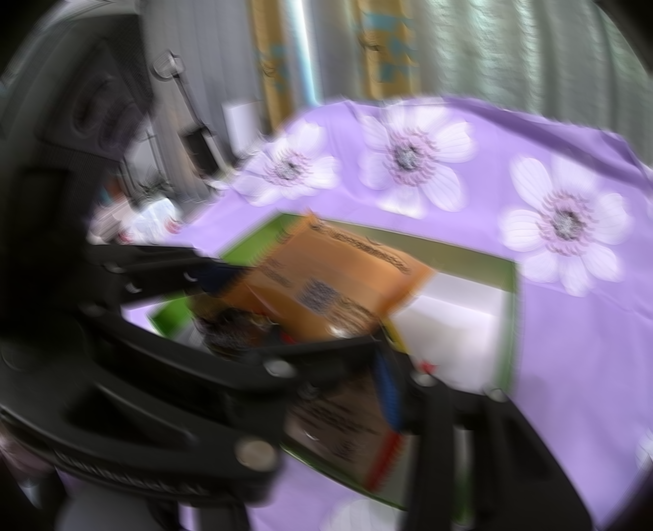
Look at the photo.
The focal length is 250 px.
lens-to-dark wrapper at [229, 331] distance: 144 mm.
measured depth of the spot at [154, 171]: 1781 mm.
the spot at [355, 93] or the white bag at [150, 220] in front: The white bag at [150, 220].
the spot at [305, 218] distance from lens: 148 mm.
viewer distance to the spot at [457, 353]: 190 mm.
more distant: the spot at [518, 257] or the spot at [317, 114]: The spot at [317, 114].
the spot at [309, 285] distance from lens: 111 mm.
